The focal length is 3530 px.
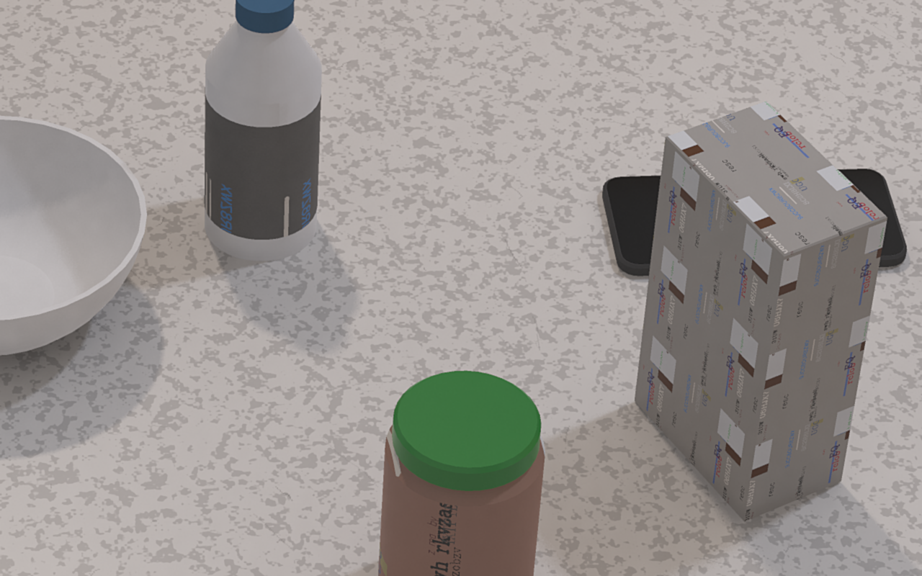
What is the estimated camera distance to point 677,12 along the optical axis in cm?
205.3

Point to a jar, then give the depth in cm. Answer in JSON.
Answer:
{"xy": [462, 479], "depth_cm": 159.9}

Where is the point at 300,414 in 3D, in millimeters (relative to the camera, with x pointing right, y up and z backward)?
(-81, -64, -1784)

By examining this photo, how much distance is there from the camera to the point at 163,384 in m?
1.795

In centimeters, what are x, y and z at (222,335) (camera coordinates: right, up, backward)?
(-12.4, -2.4, -182.5)

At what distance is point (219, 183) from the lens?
1.845 m

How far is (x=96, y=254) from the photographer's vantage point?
6.037ft

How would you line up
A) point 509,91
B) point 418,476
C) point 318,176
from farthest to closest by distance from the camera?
point 509,91
point 318,176
point 418,476

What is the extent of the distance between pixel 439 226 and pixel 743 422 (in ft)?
0.848

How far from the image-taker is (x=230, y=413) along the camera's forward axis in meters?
1.781

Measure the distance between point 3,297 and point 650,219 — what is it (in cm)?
34.8

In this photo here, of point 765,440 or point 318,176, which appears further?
point 318,176

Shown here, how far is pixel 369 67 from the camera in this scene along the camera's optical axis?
1.999 metres

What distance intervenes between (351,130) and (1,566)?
0.378 meters

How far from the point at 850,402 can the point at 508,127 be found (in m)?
0.323

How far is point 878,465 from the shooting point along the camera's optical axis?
1.778m

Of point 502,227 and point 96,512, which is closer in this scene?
point 96,512

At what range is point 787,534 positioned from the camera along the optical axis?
1.738m
